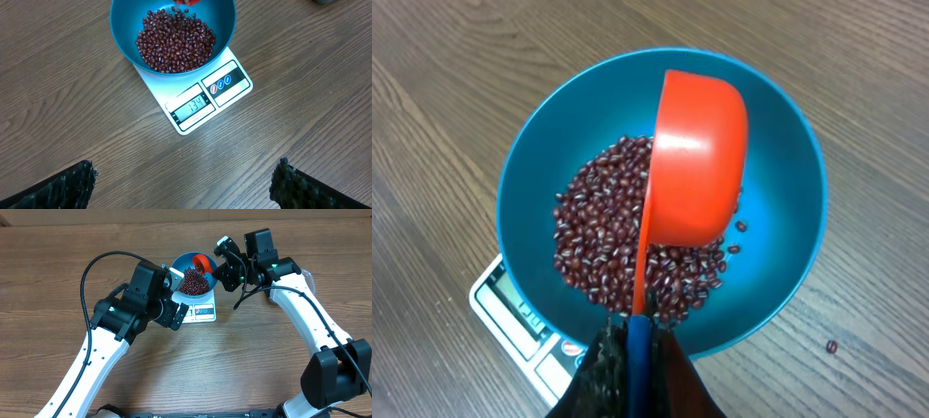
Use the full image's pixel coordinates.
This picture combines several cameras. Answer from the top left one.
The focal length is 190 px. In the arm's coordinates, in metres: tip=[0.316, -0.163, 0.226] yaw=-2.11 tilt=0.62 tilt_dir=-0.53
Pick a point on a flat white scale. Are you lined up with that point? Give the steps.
Flat white scale: at (232, 82)
Going straight down, the gripper lands at: (187, 147)
Error right in the picture ≈ 0.076 m
Error up in the picture ≈ 0.110 m
Picture right, in the arm's axes = (cos(yaw), sin(yaw)) = (cos(-2.11), sin(-2.11)) = (-0.513, -0.858)
Picture up, in the arm's axes = (-sin(yaw), cos(yaw)) = (0.858, -0.513)
Move = error right × picture right + error up × picture up = 0.076 × (-0.513, -0.858) + 0.110 × (0.858, -0.513) = (0.055, -0.122) m
Target = tip + move = (0.316, -0.163) + (0.055, -0.122) = (0.371, -0.285) m
Length of the move = √(0.055² + (-0.122)²) = 0.134 m
Lined up (within 0.02 m)? 0.134 ≥ 0.02, so no
